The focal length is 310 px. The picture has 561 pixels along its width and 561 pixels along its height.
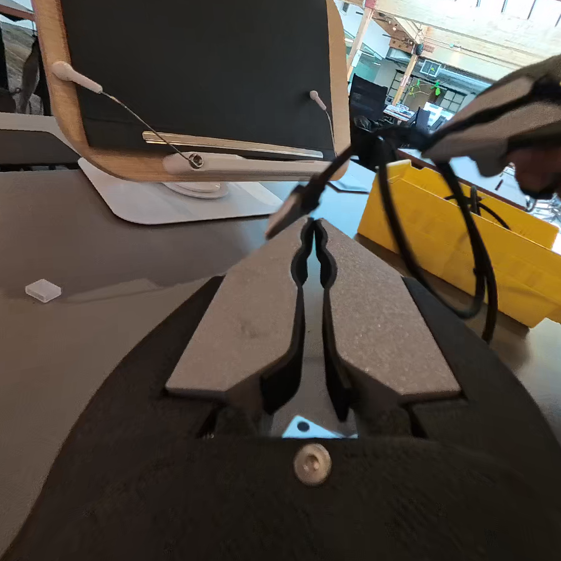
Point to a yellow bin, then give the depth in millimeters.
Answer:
[506, 270], 356 millimeters

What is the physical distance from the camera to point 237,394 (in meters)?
0.069

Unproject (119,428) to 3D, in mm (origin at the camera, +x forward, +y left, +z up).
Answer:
(65, 29, -27)

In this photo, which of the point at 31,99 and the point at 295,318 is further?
the point at 31,99

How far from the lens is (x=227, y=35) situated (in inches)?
10.30

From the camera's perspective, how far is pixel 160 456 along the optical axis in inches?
2.23

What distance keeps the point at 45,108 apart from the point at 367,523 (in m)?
2.137

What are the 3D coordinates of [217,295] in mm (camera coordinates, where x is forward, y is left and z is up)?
(92, 17, -4)

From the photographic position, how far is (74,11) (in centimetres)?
19.1

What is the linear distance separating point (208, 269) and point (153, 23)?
0.638ft

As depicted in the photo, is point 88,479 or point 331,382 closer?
point 88,479

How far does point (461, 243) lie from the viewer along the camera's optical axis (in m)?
0.373

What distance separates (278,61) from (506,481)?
0.372 metres

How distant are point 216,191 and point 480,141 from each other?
30.8cm

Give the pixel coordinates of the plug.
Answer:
(292,210)

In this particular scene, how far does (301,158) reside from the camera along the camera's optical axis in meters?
0.345

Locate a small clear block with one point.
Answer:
(42, 290)

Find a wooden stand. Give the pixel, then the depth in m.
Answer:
[54, 30], 0.189 m

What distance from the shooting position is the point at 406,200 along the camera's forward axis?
0.389 metres

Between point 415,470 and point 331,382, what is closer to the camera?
point 415,470

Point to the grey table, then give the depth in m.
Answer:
(26, 378), 0.184 m

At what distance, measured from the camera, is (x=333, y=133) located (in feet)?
1.272

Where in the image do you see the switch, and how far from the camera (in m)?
[306, 428], 0.200 m
